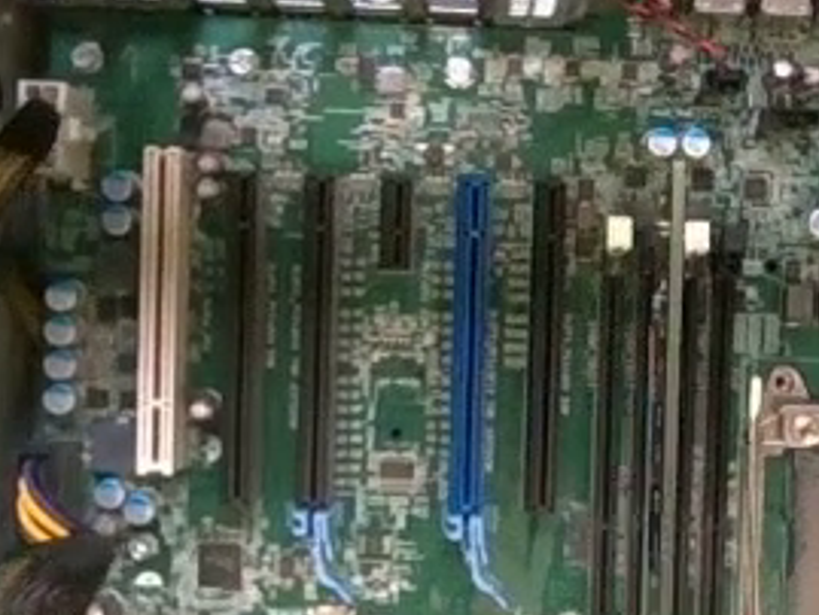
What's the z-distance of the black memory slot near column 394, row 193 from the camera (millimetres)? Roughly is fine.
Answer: 320 mm.
